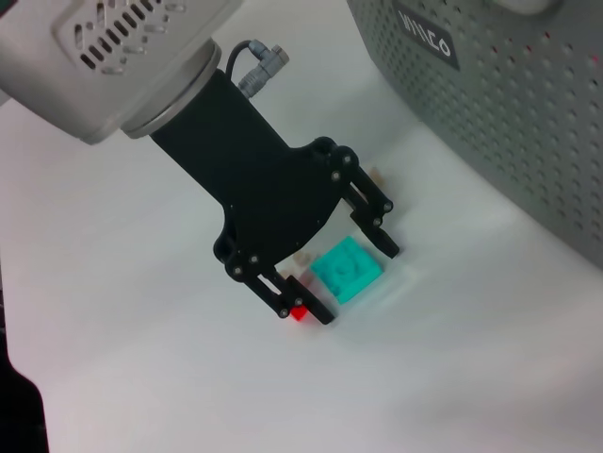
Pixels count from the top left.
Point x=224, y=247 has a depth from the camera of 29 cm.
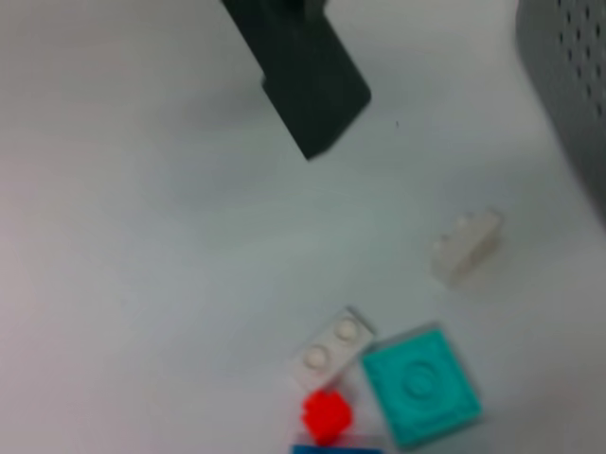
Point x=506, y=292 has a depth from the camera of 23 cm.
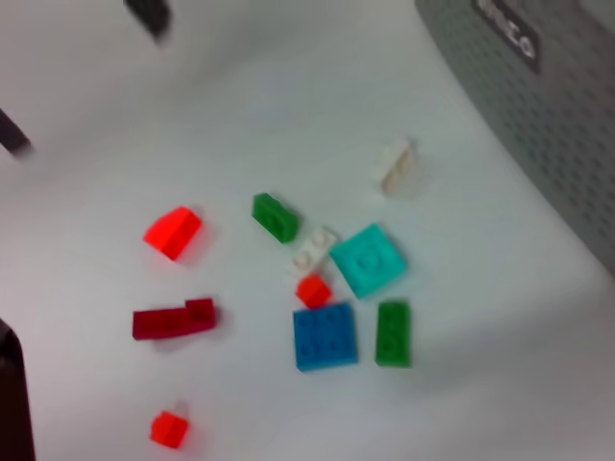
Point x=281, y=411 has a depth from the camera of 30 cm.
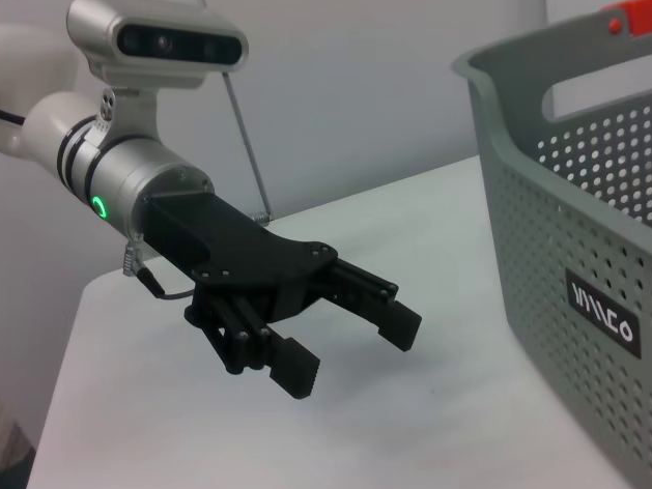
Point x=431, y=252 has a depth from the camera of 58 cm.
